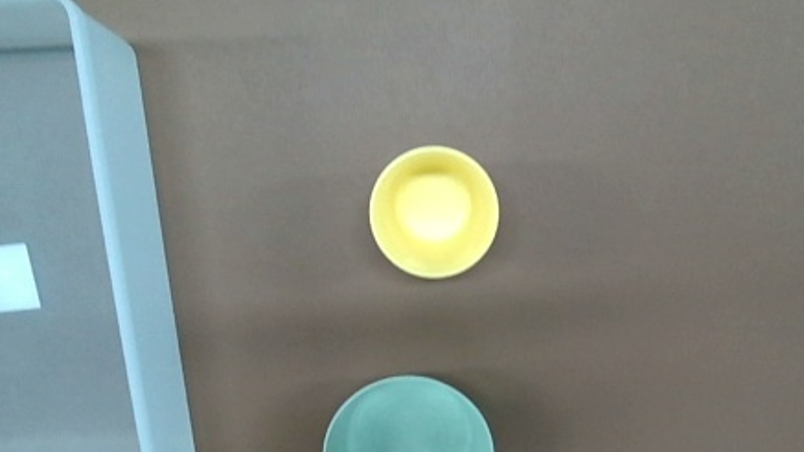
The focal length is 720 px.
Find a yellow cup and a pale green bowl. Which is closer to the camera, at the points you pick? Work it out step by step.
Yellow cup: at (433, 204), depth ≈ 49.0 cm
Pale green bowl: at (407, 443), depth ≈ 54.6 cm
Depths: 49.0 < 54.6
Closer: yellow cup
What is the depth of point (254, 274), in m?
0.509
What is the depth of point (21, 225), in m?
0.491
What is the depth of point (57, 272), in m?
0.501
